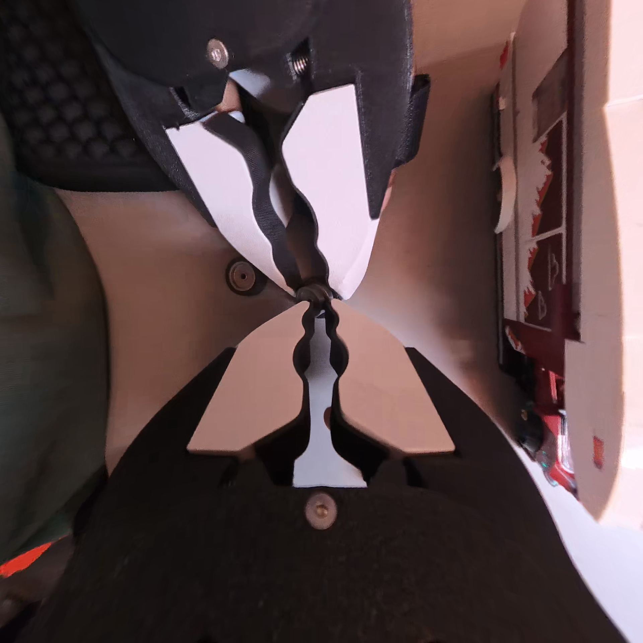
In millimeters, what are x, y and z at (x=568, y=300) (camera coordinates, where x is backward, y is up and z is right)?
(-79, 6, 72)

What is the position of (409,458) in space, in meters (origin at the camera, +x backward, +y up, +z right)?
(-0.062, -0.032, 0.020)

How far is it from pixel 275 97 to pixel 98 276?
7.49 inches

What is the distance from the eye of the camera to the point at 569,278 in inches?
3.12

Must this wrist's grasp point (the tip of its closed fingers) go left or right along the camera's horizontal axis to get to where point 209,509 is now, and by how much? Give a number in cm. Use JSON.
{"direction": "left", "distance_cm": 2.0}

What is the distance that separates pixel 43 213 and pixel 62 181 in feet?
0.086

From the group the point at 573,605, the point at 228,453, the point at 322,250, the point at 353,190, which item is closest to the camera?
the point at 573,605

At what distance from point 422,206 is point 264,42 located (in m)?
0.100

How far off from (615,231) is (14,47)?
324mm

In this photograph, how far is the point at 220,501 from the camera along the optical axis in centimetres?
5.1

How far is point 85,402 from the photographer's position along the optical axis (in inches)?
7.85

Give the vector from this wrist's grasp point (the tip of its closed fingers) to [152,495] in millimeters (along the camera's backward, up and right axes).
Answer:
(89, -44, -34)

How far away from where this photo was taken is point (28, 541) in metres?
0.195

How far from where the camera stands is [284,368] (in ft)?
0.283

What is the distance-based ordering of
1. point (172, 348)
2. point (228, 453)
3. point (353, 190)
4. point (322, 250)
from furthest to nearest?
point (172, 348), point (322, 250), point (353, 190), point (228, 453)

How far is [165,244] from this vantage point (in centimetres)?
18.5

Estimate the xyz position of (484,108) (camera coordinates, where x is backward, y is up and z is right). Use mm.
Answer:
(-129, 101, 78)

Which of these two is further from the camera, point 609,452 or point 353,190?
point 353,190

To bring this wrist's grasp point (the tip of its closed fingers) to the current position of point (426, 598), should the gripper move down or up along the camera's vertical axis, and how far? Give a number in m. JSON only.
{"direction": "down", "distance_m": 0.049}

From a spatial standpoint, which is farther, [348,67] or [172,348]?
[172,348]

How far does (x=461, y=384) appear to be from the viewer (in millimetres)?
147

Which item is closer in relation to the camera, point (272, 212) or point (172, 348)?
point (272, 212)

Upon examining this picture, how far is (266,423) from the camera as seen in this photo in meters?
0.070

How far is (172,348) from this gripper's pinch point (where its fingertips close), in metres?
0.122

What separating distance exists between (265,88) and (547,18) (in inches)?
3.58

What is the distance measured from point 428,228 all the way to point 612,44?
83 mm

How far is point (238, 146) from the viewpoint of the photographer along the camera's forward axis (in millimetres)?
94
